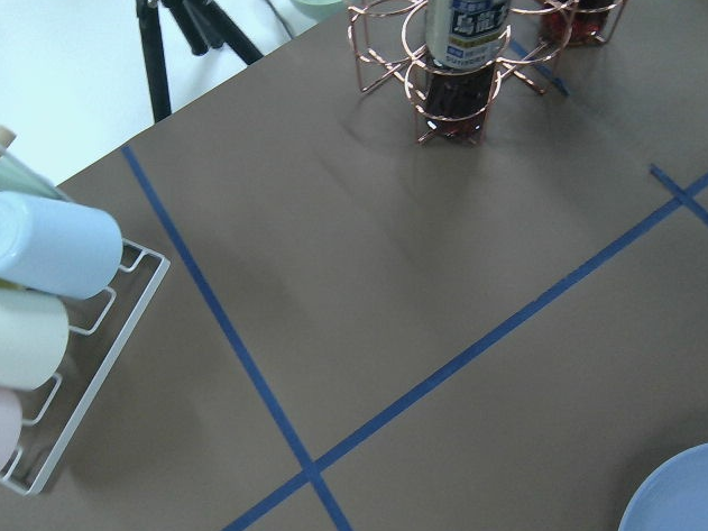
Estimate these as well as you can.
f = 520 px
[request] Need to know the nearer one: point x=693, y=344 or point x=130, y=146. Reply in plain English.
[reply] The nearer to the camera, of point x=693, y=344 and point x=130, y=146, is point x=693, y=344.
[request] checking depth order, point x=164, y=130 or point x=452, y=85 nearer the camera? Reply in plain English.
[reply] Checking point x=164, y=130 against point x=452, y=85, the one with less depth is point x=452, y=85.
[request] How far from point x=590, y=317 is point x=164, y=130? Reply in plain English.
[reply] The Euclidean distance from point x=164, y=130 to point x=590, y=317 measures 463mm.
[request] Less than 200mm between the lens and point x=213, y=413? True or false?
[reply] False.
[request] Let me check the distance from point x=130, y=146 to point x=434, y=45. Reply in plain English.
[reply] Point x=130, y=146 and point x=434, y=45 are 344mm apart.
